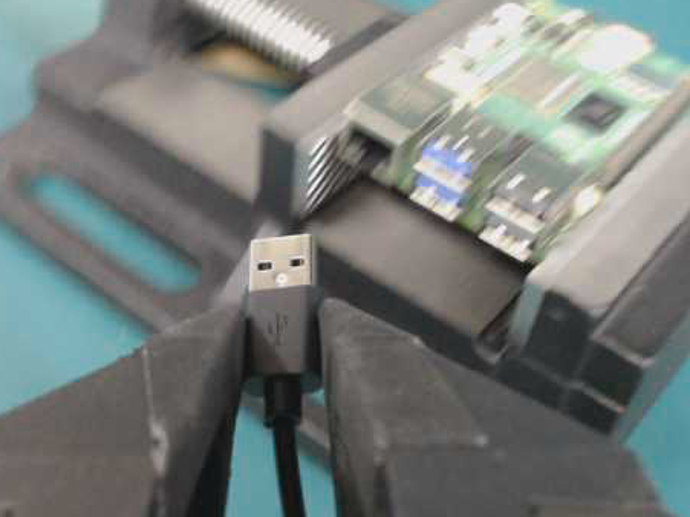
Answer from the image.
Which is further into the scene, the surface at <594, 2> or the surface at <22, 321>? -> The surface at <594, 2> is deeper.
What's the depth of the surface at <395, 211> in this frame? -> 24.6 cm from the camera.
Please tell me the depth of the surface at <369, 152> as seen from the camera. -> The surface at <369, 152> sits about 23.9 cm away.
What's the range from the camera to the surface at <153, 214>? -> Estimated at 28.0 cm.
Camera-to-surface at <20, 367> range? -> 24.5 cm from the camera.
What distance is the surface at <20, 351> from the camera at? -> Its depth is about 24.9 cm.
